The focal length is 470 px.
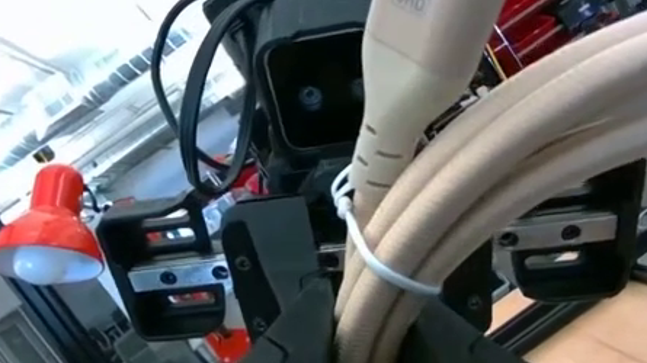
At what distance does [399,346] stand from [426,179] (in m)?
0.029

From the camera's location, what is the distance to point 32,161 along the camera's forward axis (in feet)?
12.379

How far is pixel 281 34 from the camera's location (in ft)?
0.515

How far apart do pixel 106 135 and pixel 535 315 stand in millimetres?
4054

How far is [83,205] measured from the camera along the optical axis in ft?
1.865

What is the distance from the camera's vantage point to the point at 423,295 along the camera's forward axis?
7.6 centimetres

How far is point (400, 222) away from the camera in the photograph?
0.239 ft

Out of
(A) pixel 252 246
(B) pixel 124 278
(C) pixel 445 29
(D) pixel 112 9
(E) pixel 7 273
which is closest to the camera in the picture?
(C) pixel 445 29

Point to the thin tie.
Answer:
(388, 273)

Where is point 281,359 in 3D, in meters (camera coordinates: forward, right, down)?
(0.064, -0.006, 0.025)

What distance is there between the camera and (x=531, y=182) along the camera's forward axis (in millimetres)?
70

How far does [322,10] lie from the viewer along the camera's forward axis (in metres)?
0.162

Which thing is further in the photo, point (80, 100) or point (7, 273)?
point (80, 100)

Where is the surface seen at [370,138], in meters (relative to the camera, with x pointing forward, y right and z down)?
(0.083, 0.008, -0.007)

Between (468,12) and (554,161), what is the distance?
0.081ft

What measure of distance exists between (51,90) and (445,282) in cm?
426.7

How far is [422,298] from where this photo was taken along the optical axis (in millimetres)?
76

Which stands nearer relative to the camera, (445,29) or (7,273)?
(445,29)
